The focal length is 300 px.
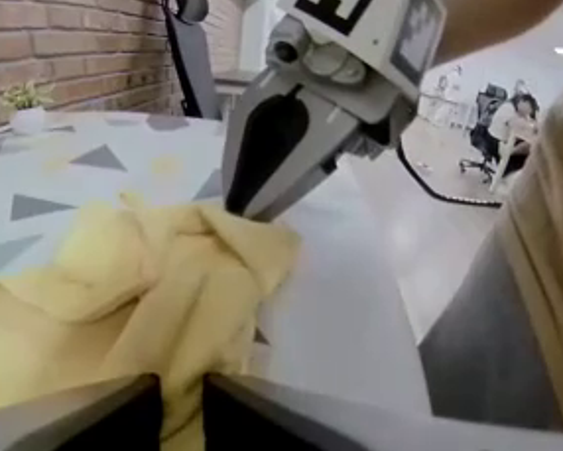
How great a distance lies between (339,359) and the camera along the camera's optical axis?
0.144m

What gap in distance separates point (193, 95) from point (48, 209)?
784mm

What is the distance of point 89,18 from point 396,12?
2.557 feet

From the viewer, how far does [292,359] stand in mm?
137

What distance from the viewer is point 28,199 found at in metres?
0.198

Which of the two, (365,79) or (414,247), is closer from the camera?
(365,79)

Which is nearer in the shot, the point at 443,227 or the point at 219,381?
the point at 219,381

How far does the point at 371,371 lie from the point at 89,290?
0.485 ft

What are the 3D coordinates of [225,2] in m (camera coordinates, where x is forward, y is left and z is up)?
(1.753, 0.286, 1.534)

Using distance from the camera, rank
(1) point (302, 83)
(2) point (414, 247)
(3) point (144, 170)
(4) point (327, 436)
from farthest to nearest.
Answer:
1. (2) point (414, 247)
2. (3) point (144, 170)
3. (1) point (302, 83)
4. (4) point (327, 436)

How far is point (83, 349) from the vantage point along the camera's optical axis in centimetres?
11.0

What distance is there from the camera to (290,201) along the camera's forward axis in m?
0.207

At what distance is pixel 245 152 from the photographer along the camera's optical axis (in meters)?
0.217

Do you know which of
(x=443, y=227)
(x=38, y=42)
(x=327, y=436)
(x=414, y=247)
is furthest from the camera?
(x=443, y=227)

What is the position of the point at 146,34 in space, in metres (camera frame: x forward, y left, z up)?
(0.851, 0.423, 0.680)

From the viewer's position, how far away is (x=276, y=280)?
178 mm

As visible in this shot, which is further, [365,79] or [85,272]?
[365,79]

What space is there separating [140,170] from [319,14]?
22.6cm

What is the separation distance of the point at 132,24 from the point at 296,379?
1.047m

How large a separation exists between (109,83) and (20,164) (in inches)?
23.28

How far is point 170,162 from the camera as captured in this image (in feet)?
1.044

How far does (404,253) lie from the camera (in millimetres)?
1938

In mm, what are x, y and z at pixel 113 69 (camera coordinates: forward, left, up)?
(708, 461, 470)
